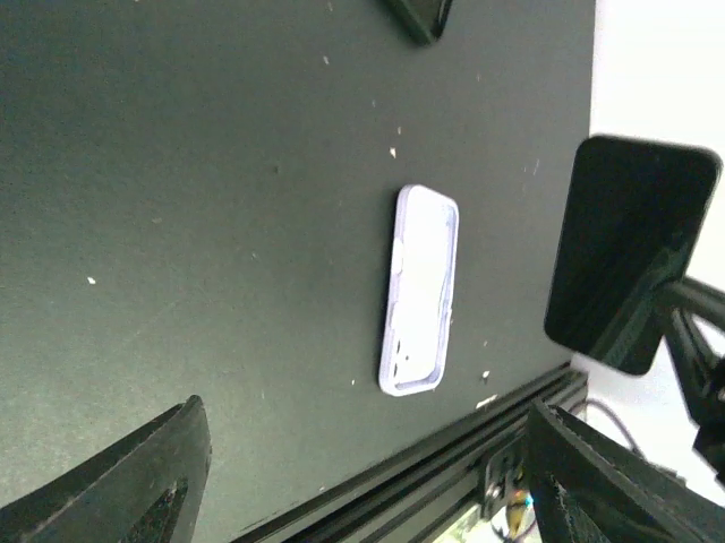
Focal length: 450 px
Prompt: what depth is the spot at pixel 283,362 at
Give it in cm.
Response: 25.1 centimetres

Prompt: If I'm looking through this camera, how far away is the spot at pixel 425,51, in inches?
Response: 13.2 inches

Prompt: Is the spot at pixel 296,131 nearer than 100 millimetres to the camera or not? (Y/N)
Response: N

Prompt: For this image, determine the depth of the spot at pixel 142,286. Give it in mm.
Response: 189 millimetres

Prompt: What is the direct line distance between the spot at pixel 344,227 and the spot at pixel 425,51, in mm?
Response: 162 millimetres

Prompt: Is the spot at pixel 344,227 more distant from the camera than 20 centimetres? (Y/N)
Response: Y

